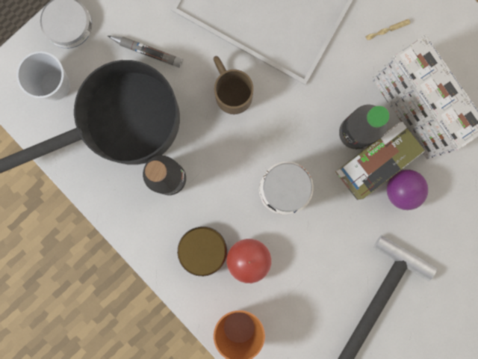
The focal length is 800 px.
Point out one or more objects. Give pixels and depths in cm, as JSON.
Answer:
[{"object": "mug", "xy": [232, 89], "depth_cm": 139.7}, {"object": "bottle", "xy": [164, 176], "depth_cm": 116.8}]

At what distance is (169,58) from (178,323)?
1026 millimetres

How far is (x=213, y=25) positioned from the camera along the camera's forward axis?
1.403m

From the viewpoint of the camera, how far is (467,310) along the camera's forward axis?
1.384 meters

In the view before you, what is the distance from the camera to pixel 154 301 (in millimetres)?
2214

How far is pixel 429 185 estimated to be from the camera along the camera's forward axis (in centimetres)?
139.4

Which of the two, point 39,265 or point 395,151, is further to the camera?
point 39,265

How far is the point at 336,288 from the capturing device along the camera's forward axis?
138.6 cm

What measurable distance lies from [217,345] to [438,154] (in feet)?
1.558

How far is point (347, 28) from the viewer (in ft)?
4.613

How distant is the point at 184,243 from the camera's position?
4.443 feet

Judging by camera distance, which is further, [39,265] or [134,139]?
[39,265]

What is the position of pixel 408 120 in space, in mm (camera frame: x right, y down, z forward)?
(287, -99, 1346)

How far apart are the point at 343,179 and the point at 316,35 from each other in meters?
0.258

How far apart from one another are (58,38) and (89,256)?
0.970 m

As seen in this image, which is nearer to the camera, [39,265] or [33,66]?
[33,66]

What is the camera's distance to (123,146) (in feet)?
4.569

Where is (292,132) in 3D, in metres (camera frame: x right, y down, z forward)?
(0.094, -0.083, 1.398)
